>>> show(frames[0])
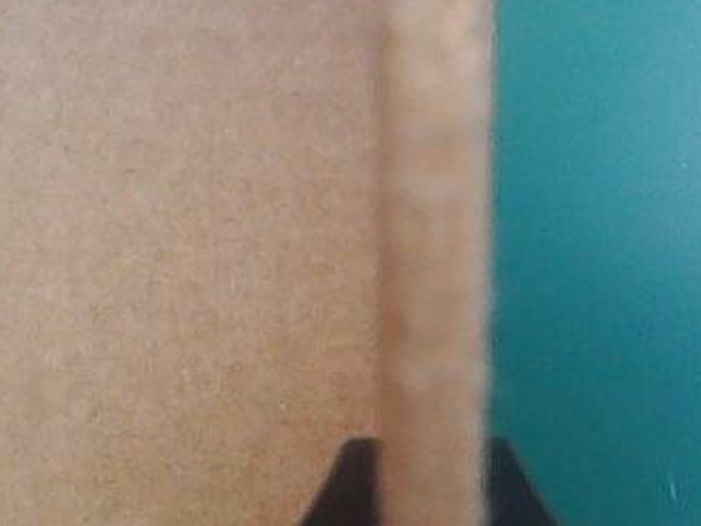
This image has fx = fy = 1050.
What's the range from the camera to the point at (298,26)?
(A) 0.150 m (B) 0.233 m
(A) 0.150 m
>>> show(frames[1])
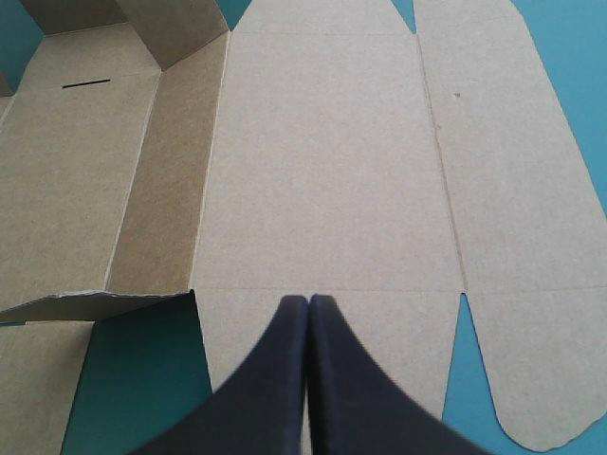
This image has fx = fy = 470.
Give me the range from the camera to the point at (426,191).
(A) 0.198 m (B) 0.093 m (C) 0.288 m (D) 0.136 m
(C) 0.288 m
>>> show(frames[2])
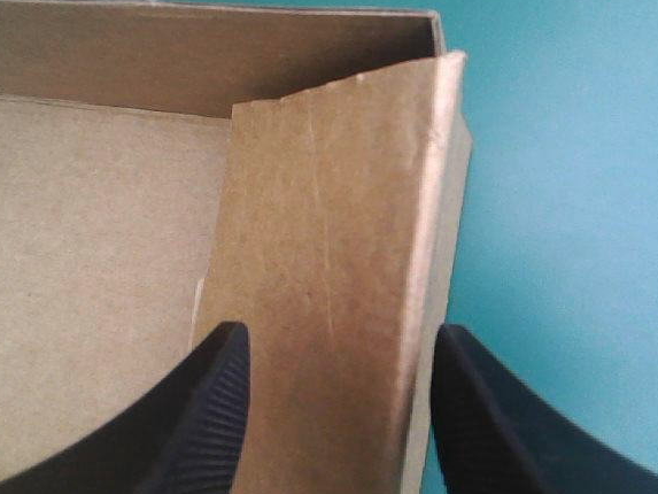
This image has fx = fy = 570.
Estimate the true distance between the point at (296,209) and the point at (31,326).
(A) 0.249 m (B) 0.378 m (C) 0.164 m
(C) 0.164 m
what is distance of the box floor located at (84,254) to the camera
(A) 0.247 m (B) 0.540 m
(A) 0.247 m
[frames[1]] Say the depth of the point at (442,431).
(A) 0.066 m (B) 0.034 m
(A) 0.066 m
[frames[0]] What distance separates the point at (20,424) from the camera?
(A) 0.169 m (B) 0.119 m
(A) 0.169 m
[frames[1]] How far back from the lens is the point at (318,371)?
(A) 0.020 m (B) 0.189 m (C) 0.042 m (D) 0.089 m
(D) 0.089 m
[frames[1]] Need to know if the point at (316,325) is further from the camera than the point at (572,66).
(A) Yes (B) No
(B) No
